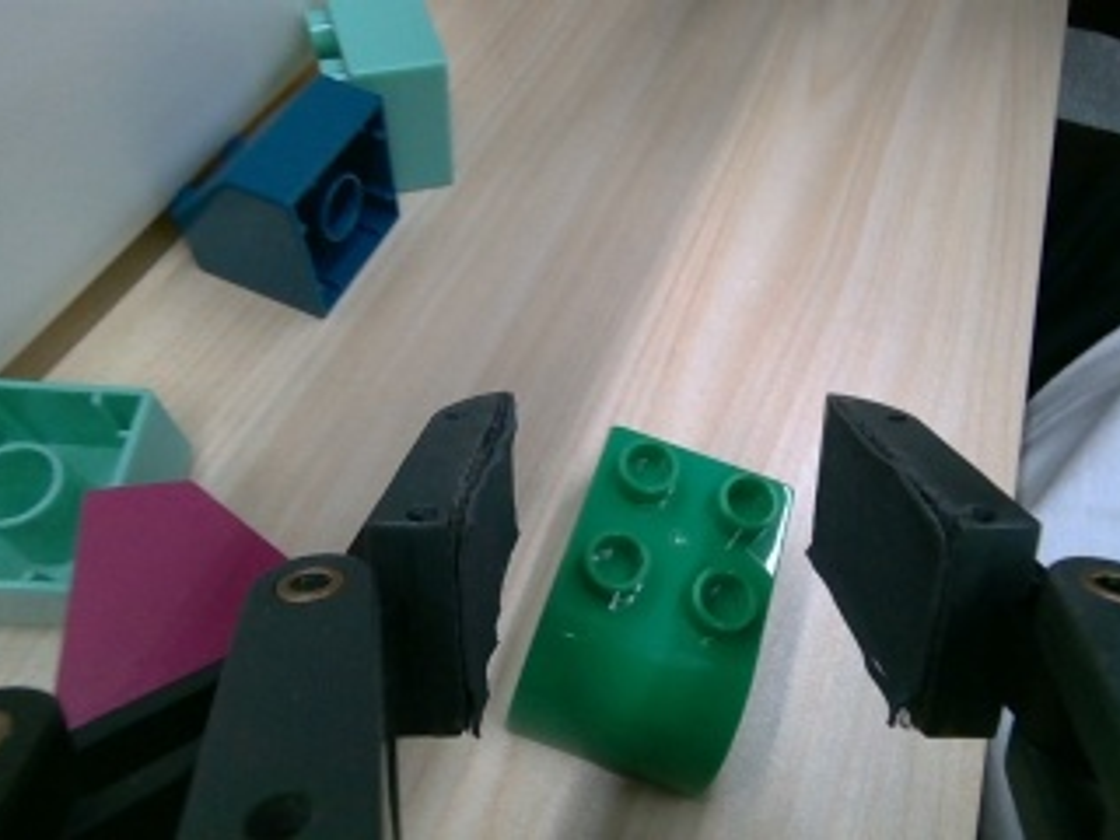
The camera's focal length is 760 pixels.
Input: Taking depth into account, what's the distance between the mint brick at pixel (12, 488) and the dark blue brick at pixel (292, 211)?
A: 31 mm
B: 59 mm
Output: B: 59 mm
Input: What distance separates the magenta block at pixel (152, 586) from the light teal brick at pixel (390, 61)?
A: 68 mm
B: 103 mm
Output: B: 103 mm
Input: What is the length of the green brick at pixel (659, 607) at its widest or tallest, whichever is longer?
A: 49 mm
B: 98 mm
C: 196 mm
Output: A: 49 mm
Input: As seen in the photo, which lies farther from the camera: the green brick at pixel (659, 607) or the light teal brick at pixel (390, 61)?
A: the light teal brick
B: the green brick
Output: A: the light teal brick
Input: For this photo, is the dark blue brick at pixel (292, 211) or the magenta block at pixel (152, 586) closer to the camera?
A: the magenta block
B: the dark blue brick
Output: A: the magenta block
